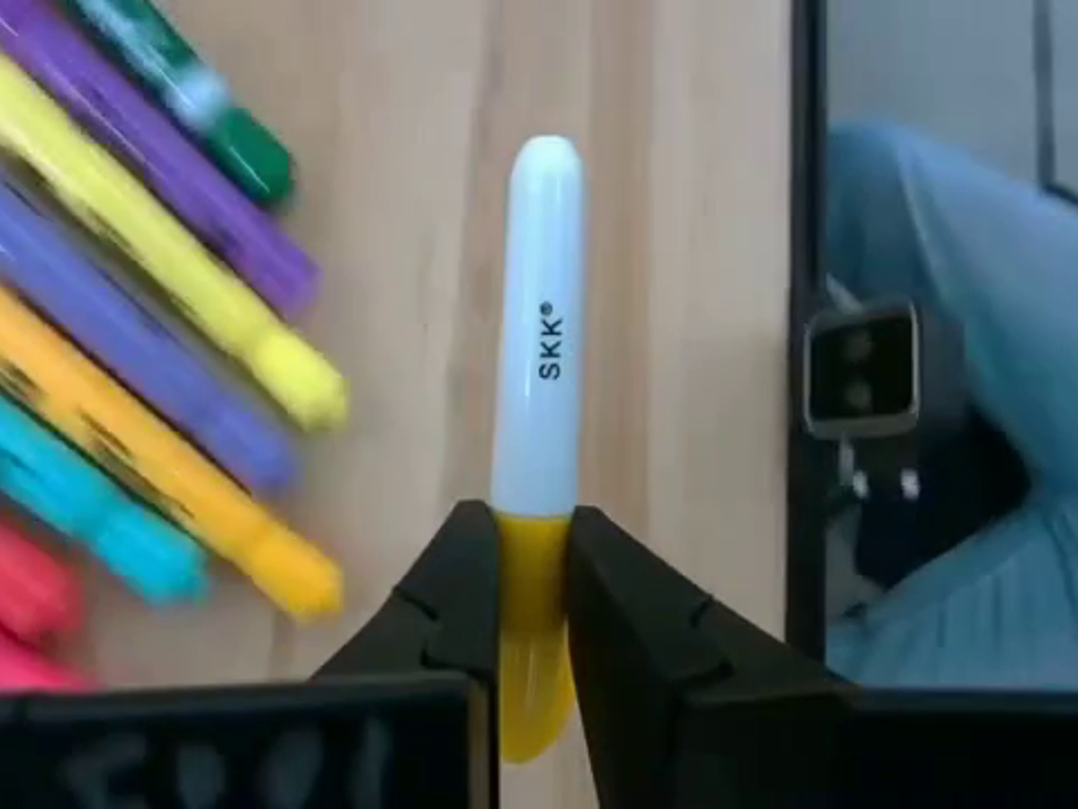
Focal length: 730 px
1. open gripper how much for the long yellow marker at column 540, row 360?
Approx. 1.2 cm
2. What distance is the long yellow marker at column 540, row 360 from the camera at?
Approx. 10.3 cm
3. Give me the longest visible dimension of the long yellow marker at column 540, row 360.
Approx. 9.0 cm
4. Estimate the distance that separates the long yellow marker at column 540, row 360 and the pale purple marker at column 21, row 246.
Approx. 14.4 cm
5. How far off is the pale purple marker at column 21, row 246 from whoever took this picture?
Approx. 17.6 cm
